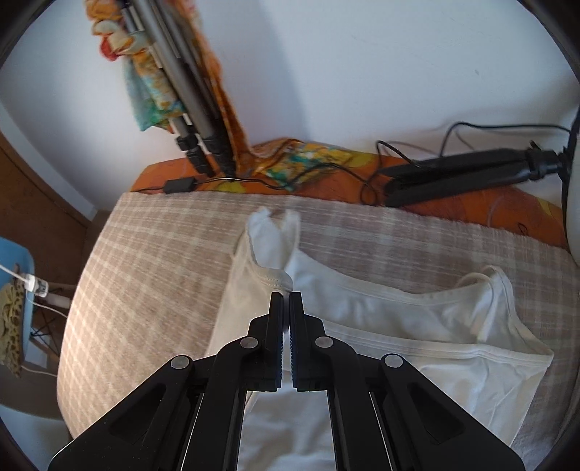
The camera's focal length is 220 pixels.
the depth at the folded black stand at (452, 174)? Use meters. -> Approximately 0.152 meters.
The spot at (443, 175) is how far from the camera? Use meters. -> 0.158 meters or so.
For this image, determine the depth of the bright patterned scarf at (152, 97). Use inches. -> Somewhere near 6.3 inches.
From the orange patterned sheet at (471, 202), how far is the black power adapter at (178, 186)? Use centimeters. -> Just about 38.1 centimeters.
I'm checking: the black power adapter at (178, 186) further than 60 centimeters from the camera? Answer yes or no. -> No
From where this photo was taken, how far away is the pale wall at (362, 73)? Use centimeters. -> Approximately 15.3 centimeters.
